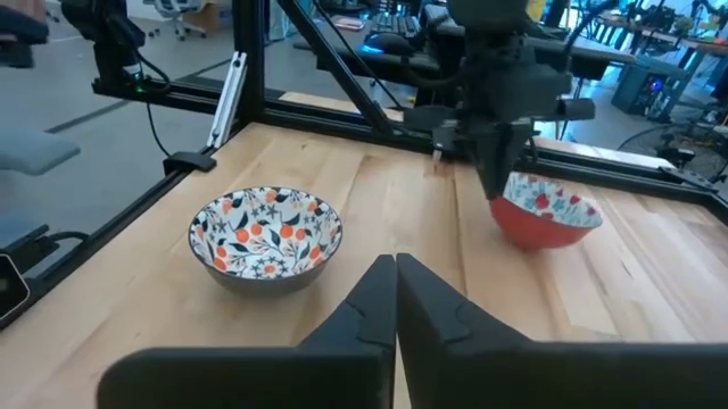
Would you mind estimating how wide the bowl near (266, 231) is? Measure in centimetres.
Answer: It measures about 11 centimetres.
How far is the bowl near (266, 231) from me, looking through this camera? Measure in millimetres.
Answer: 347 millimetres, roughly.
